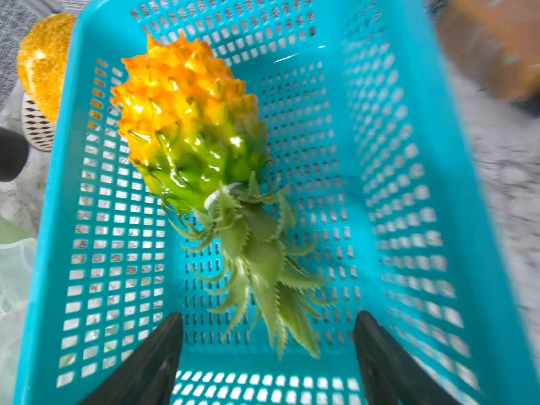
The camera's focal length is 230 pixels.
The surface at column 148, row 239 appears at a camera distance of 22.3 cm.
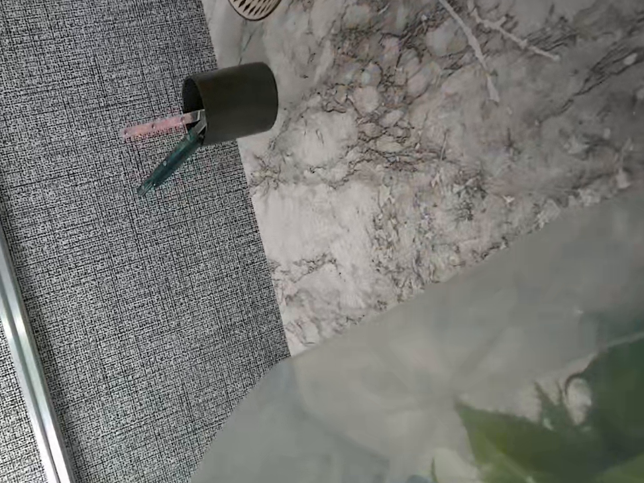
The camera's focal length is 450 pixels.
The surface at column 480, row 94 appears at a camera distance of 36.3 cm.
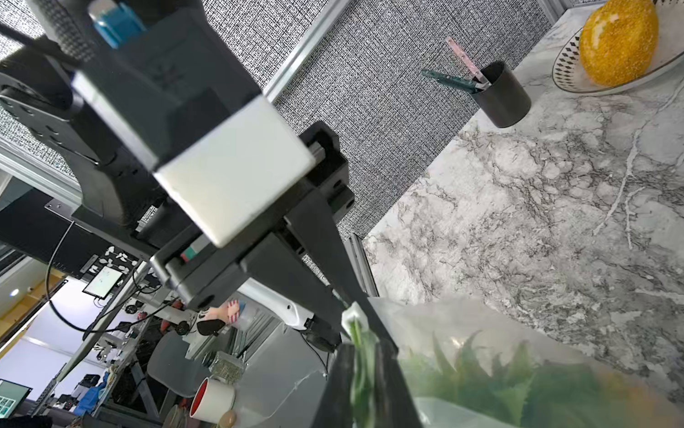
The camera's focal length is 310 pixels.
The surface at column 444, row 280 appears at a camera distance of 52.5 cm.
